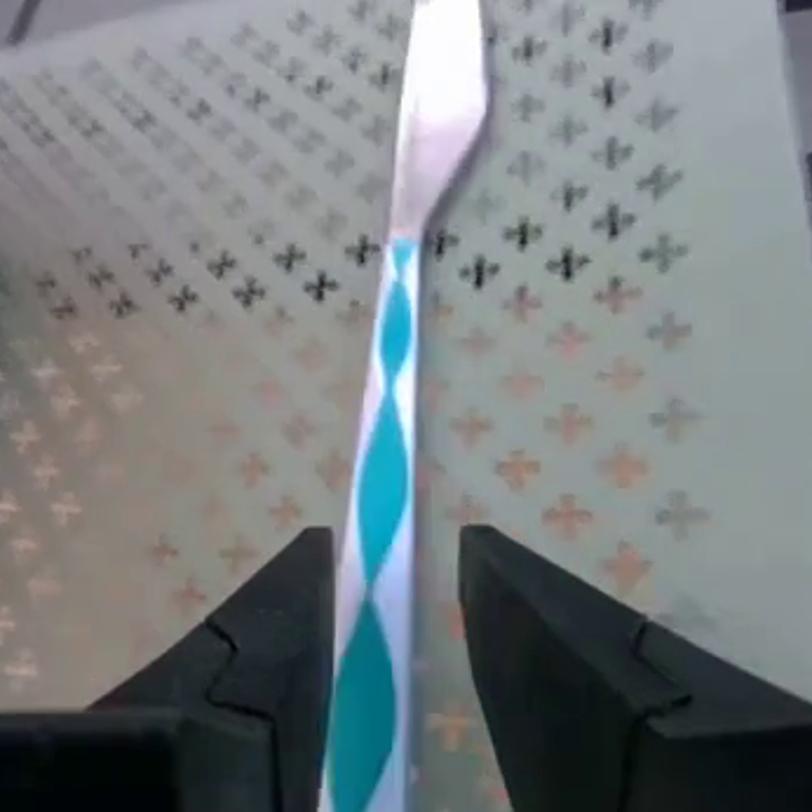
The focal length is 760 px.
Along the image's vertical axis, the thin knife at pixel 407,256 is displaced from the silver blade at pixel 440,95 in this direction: down.
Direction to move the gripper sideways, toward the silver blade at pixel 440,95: right.
